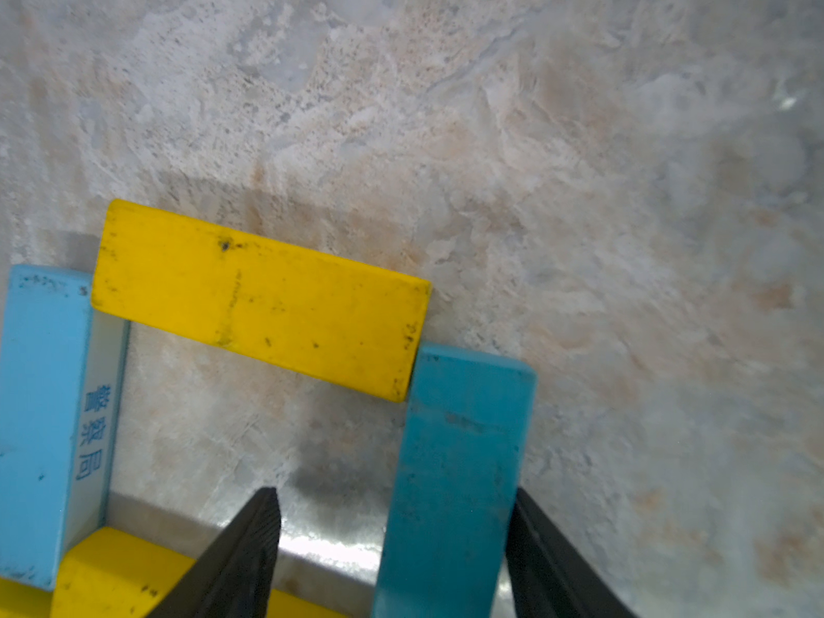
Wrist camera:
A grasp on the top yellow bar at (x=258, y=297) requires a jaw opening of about twenty-nine millimetres.
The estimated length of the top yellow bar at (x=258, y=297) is ninety-one millimetres.
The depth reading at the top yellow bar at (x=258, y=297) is ninety-one millimetres.
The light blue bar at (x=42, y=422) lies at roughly one hundred one millimetres from the camera.
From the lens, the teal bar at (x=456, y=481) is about eighty-six millimetres away.
